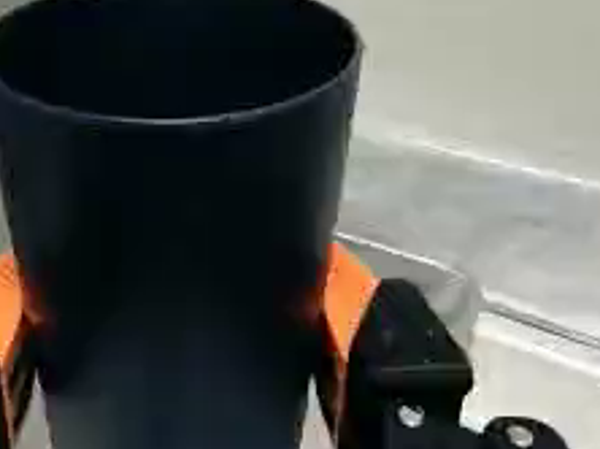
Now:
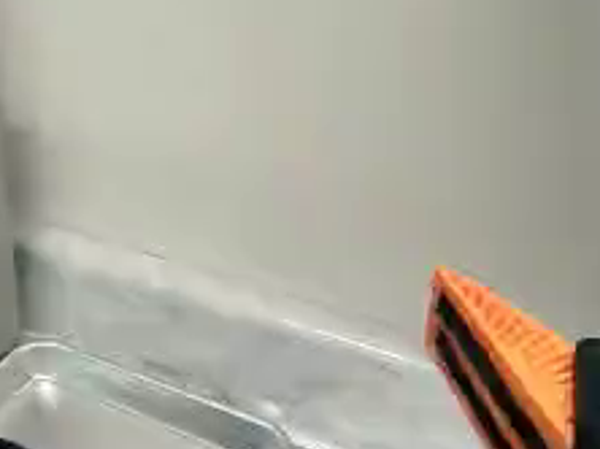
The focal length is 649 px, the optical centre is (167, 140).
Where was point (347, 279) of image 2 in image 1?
[546, 103]
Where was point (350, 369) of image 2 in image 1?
[545, 203]
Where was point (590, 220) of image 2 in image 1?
out of view
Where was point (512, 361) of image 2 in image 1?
moved
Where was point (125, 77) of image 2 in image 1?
out of view
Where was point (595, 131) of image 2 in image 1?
out of view
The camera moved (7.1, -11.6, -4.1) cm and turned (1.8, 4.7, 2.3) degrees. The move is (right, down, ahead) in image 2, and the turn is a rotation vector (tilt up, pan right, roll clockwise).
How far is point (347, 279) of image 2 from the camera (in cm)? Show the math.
Same point in image 1: (546, 103)
Lens distortion: small
Without the rotation = (546, 103) rotated by (-1.8, -4.7, -2.3) degrees = (476, 111)
Disparity in y = 111 - 279 = -168 px
Pixels from centre = 111 - 140 = -29 px
Depth = (focal length * move down - pixels from centre * move ahead) / disparity = (649 * (-11.6) - (-29) * (-4.1)) / (-168) = (-7528.4 - 118.9) / (-168) = -7647.3 / (-168) = 45.5 cm
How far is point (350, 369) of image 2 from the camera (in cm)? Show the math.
Same point in image 1: (545, 203)
Lens distortion: small
Without the rotation = (545, 203) rotated by (-1.8, -4.7, -2.3) degrees = (480, 207)
Disparity in y = 207 - 369 = -162 px
Pixels from centre = 207 - 140 = 67 px
Depth = (focal length * move down - pixels from centre * move ahead) / disparity = (649 * (-11.6) - 67 * (-4.1)) / (-162) = (-7528.4 - (-274.7)) / (-162) = -7253.7 / (-162) = 44.8 cm
